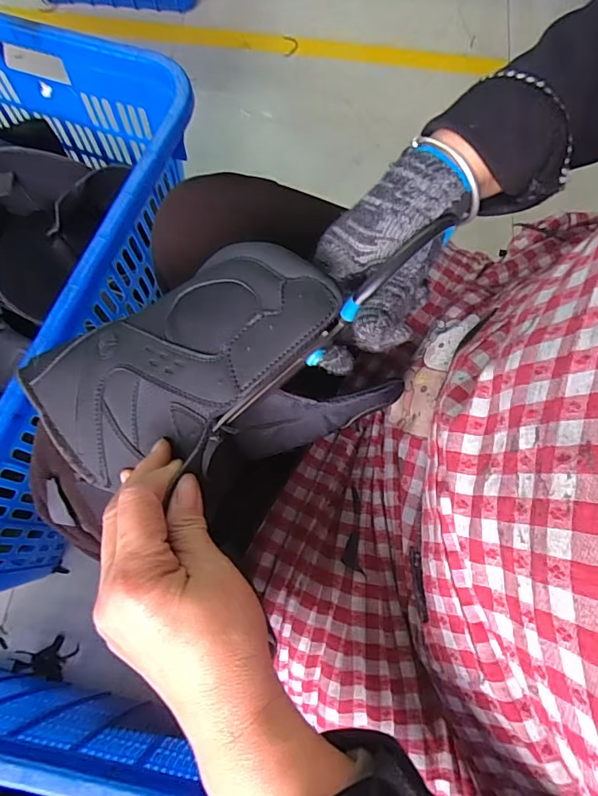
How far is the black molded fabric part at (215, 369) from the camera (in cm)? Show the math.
Opposite edges: (62, 456), (342, 294)
True size ≈ 22.0 cm
Size in pixels = √((342 − 62)² + (456 − 294)²) = 323 px
Focal length ≈ 470 px
Distance from the camera = focal length × true size / size in pixels = 470 × 22.0 / 323 = 32.0 cm
